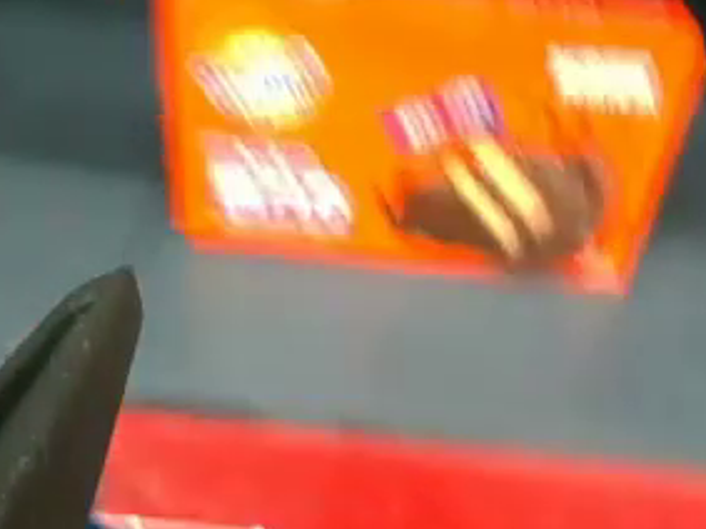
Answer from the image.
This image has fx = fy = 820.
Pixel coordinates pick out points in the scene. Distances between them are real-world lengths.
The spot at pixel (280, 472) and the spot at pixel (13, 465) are 17.9 centimeters apart.
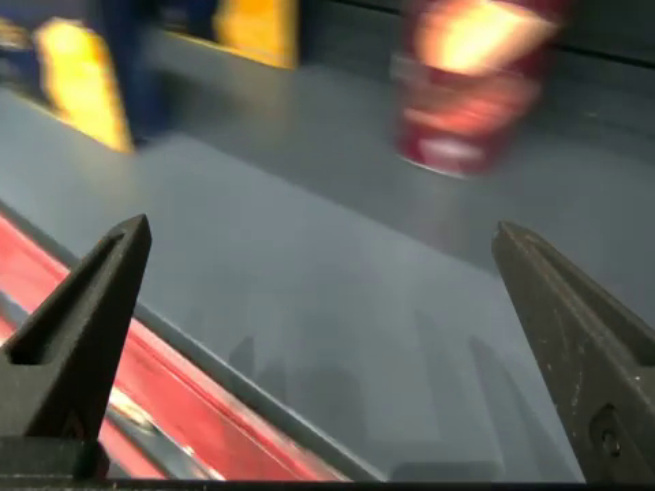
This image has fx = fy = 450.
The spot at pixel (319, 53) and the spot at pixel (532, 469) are 36.2 centimeters apart.
